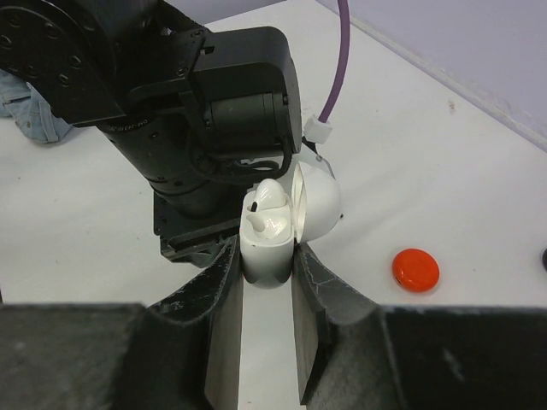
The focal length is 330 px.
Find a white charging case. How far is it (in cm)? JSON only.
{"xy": [282, 219], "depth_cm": 12.7}
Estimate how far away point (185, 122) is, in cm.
19.8
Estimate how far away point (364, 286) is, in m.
0.363
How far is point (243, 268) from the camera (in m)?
0.124
